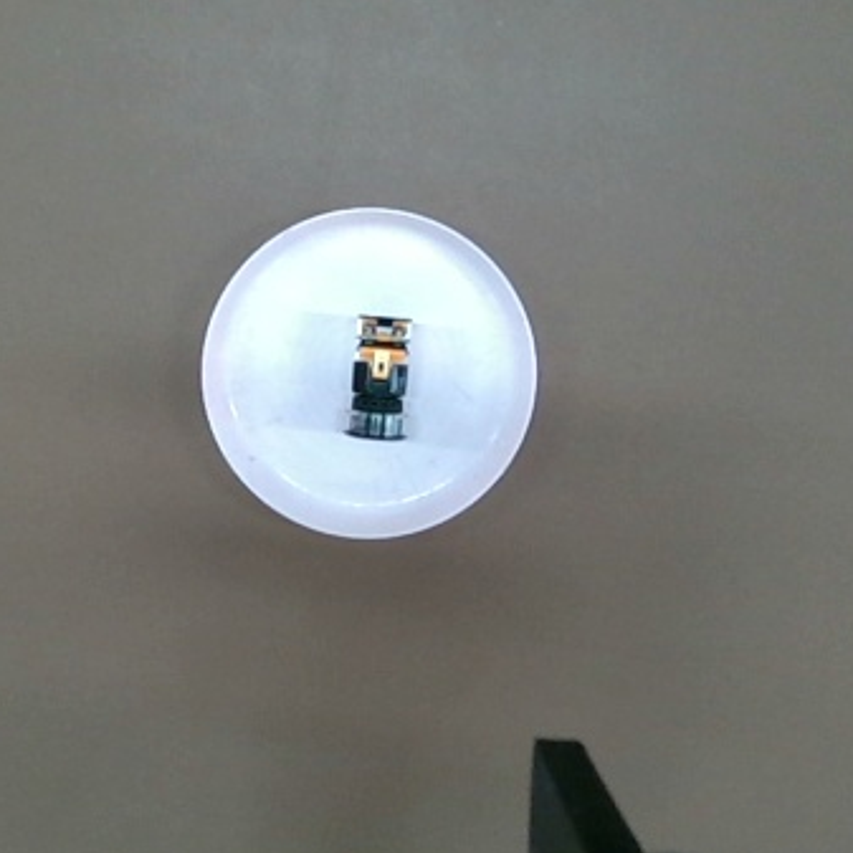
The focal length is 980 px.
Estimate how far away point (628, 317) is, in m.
0.546
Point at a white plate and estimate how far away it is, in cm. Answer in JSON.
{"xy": [279, 340], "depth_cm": 55.1}
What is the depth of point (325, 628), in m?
0.591
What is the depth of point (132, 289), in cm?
56.3
